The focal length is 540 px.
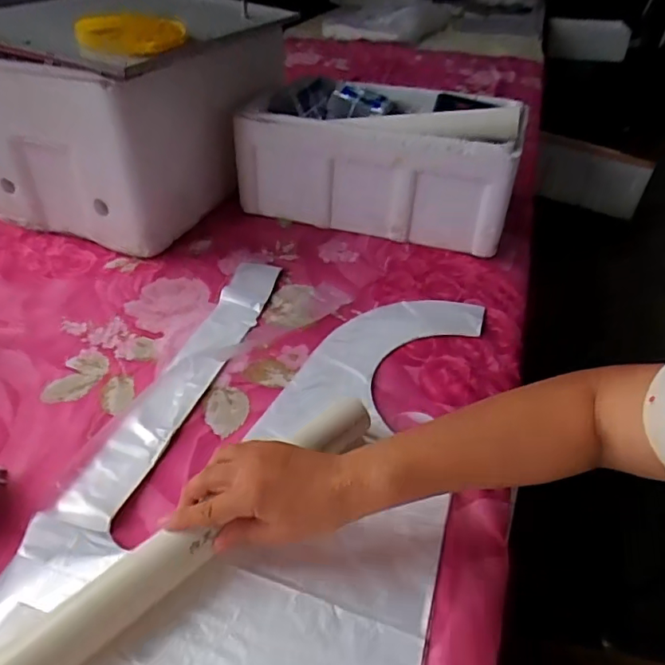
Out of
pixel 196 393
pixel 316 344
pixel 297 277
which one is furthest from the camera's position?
pixel 297 277

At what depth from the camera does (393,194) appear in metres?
0.755

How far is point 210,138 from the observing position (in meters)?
0.721

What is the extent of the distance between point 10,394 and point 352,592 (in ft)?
1.253

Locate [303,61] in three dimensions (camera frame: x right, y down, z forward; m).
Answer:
(-0.094, -0.870, 1.741)

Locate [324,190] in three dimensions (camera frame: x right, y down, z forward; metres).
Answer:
(-0.011, -0.201, 0.763)

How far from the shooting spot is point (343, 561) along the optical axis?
1.385 ft

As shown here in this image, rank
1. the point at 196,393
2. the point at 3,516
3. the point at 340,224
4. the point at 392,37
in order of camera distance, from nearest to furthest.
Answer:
the point at 3,516
the point at 196,393
the point at 340,224
the point at 392,37

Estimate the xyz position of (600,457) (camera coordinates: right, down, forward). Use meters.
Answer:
(0.193, 0.090, 0.390)

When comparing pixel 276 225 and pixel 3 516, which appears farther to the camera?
pixel 276 225

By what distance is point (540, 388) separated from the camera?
406mm

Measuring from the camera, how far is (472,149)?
0.683 meters

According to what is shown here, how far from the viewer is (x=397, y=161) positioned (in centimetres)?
72.7

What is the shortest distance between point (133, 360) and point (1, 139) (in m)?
0.353

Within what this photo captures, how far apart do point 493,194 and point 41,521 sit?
1.998ft

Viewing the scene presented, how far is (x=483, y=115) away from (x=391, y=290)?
0.260 meters

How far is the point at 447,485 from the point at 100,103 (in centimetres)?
53.8

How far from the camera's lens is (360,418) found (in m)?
0.484

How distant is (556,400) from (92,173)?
1.971 feet

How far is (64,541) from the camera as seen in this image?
1.349ft

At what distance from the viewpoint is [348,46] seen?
6.428 ft

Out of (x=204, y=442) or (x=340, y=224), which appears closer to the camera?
(x=204, y=442)

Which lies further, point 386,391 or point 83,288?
point 83,288
